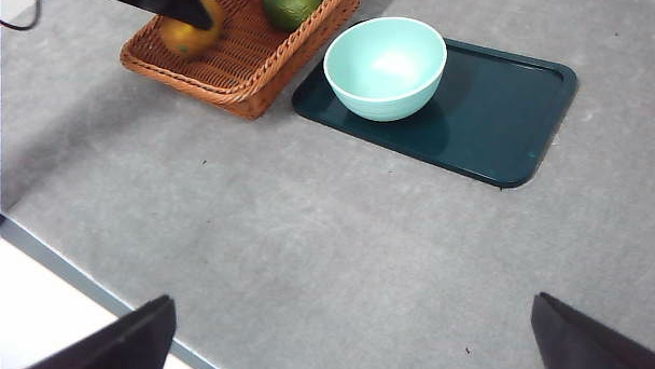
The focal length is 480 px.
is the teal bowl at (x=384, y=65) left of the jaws no
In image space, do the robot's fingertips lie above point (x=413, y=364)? yes
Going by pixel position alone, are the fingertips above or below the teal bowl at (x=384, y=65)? below
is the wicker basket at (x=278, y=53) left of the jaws yes
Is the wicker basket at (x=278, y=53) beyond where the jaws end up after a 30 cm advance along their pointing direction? yes
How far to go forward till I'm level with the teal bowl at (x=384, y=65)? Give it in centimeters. roughly 43.1 cm
